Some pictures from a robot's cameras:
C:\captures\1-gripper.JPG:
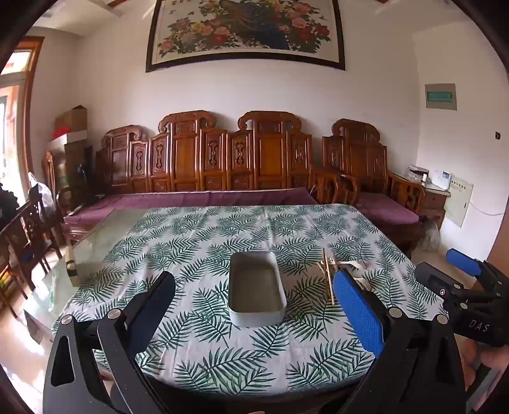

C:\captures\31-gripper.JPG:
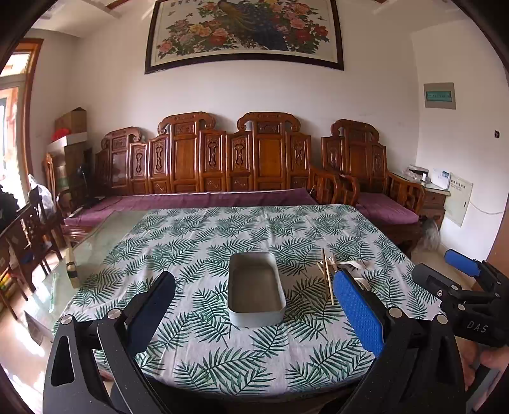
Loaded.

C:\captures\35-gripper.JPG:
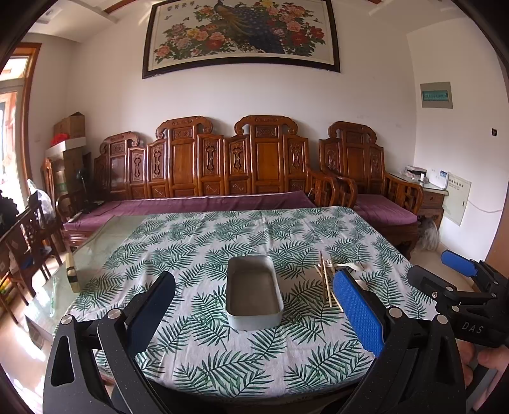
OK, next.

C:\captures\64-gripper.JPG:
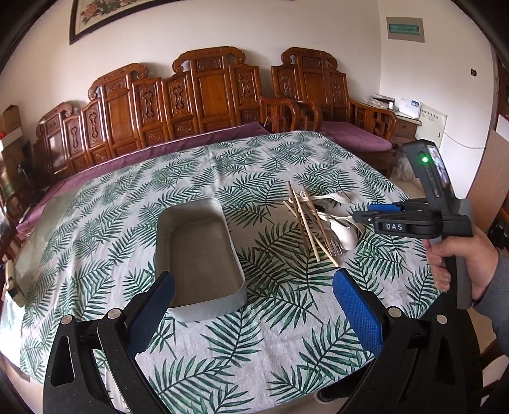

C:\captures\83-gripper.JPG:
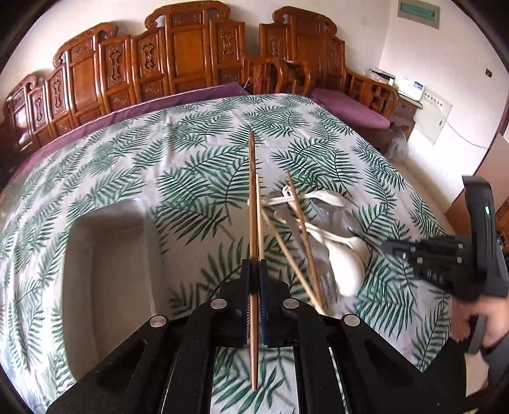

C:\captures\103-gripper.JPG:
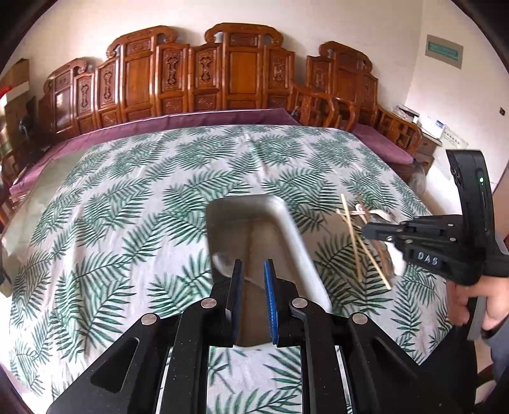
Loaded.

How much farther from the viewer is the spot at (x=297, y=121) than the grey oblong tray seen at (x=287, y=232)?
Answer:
0.80m.
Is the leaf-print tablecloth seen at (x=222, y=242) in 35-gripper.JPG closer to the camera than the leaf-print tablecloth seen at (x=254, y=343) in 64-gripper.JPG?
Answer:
Nope.
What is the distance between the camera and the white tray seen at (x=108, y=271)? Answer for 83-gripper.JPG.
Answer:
0.20m.
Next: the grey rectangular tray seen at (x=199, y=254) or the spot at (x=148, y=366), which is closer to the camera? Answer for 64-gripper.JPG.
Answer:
The spot at (x=148, y=366).
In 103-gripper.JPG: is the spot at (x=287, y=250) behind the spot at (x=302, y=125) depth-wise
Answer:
Nope.
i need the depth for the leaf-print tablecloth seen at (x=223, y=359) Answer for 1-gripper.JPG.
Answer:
0.30m.
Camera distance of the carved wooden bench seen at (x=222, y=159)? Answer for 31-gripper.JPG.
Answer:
1.54m.
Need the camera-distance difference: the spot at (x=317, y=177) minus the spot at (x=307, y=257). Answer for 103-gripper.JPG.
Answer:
0.22m.
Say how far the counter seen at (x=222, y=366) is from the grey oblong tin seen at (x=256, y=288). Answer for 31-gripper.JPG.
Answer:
0.23m.
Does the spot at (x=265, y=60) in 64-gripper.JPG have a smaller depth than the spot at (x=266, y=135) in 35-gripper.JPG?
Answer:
Yep.
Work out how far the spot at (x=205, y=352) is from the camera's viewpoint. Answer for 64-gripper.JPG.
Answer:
0.21m.
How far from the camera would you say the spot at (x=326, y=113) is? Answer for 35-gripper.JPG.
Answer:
1.49m.
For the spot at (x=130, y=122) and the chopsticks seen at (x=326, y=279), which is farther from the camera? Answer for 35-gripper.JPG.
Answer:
The spot at (x=130, y=122).
